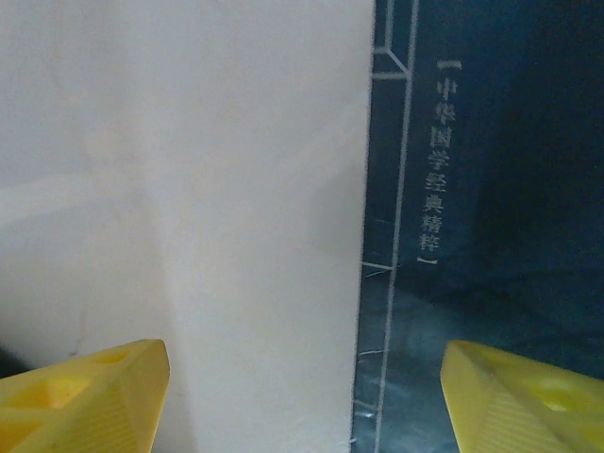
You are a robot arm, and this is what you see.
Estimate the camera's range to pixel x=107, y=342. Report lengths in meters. 0.191 m.
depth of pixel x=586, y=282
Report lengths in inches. 3.4 in.
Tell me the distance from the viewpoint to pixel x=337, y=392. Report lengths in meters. 0.134 m.
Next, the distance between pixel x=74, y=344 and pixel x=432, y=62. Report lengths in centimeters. 22.5 cm.
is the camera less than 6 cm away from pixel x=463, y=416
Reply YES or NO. NO.
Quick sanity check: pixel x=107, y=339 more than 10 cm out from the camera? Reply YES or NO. YES.
